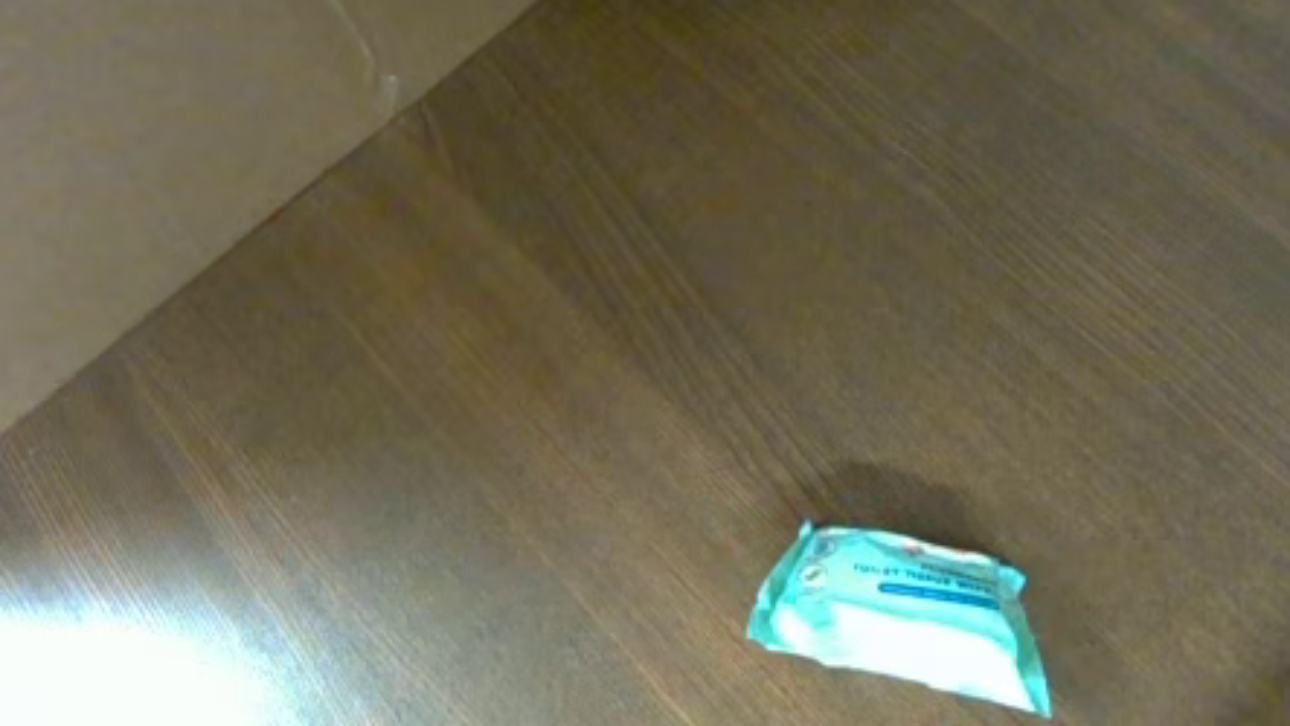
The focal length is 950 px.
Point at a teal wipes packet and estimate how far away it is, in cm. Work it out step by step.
Location: (893, 605)
Opposite edges: (769, 578), (1032, 639)
Apparent span = √((1032 − 769)² + (639 − 578)²) = 270 px
Real span ≈ 11.2 cm
Distance from the camera = focal length × real span / apparent span = 950 × 11.2 / 270 = 39.4 cm
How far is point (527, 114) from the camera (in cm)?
53.6
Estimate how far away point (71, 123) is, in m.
0.414
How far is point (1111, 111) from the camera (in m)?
0.500
